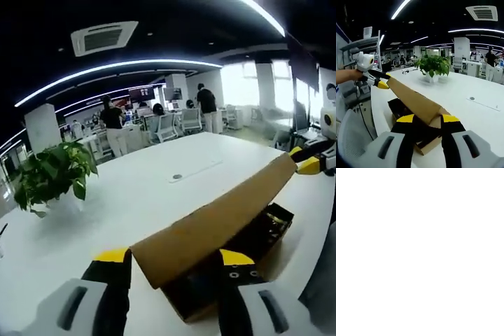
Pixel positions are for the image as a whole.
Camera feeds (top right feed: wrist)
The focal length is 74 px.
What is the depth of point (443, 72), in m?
0.739
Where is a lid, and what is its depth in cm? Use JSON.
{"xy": [411, 98], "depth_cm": 14.2}
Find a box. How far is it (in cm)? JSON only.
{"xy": [399, 108], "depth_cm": 37.0}
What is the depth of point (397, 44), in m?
5.590
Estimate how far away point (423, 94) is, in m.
0.567
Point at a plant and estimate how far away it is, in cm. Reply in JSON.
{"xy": [434, 67], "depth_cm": 68.5}
